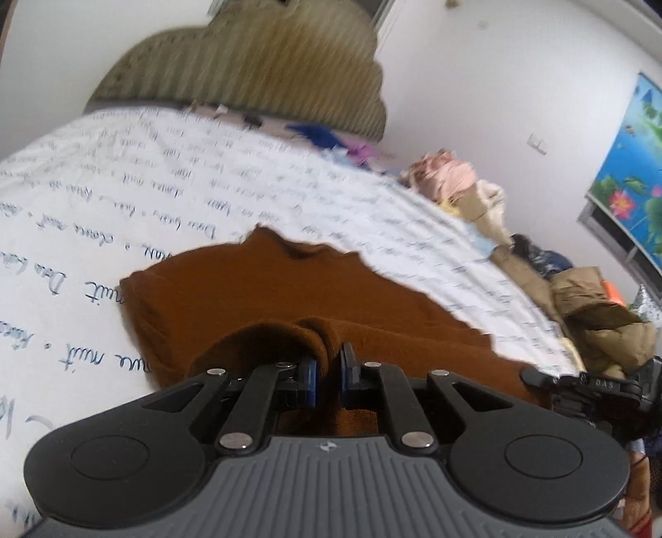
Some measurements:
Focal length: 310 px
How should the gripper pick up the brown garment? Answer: Pinch a raised fold and lift gently.
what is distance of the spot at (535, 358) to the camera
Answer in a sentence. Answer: It's 0.468 m away.
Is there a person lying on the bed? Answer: No, nobody is lying on the bed.
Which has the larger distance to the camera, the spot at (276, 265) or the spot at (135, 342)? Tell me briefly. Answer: The spot at (276, 265).
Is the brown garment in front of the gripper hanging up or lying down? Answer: It is lying down on the bed.
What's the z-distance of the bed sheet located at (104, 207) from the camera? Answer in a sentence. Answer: It's roughly 0.281 m from the lens.
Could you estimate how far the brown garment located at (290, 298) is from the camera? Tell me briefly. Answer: Somewhere near 0.323 m.
